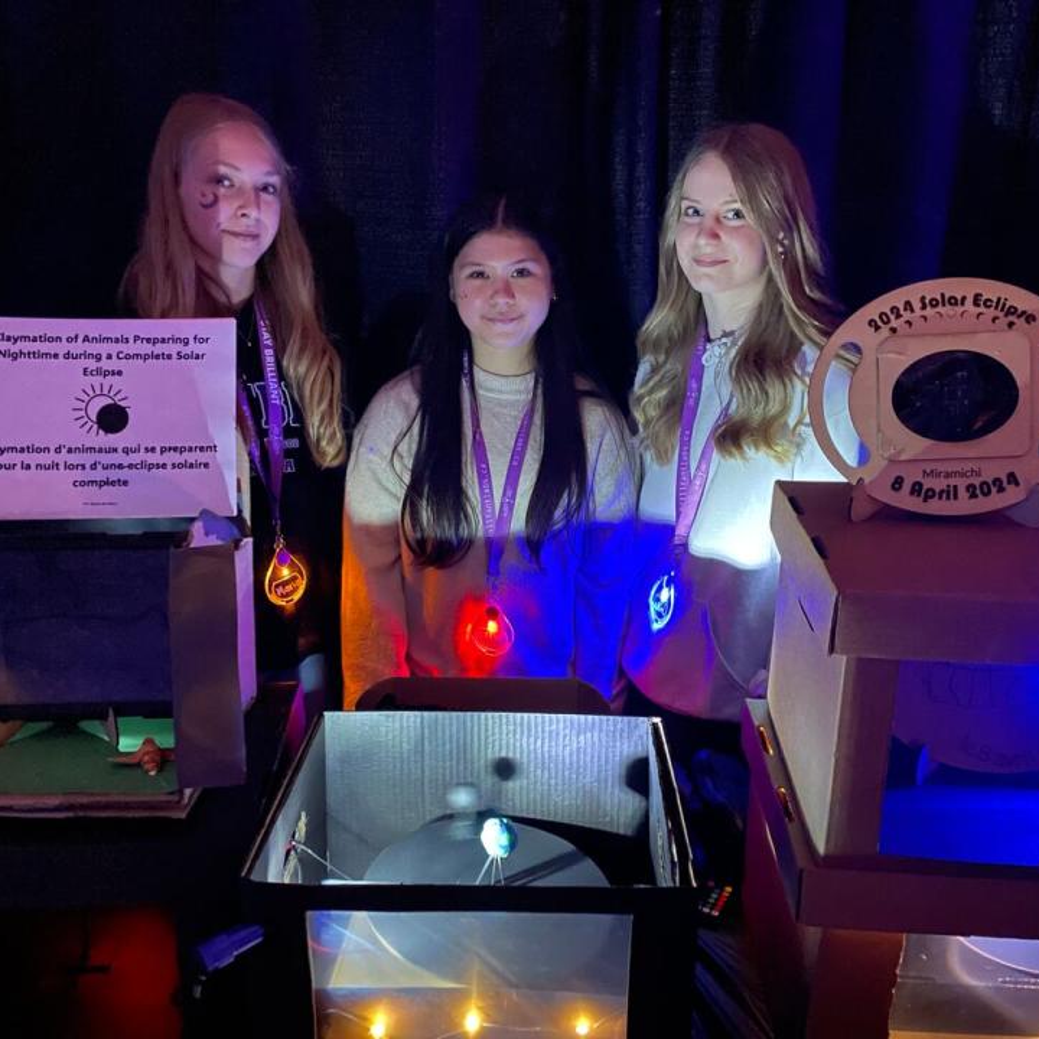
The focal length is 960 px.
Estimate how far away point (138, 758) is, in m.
1.048
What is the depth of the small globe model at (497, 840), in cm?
103.1
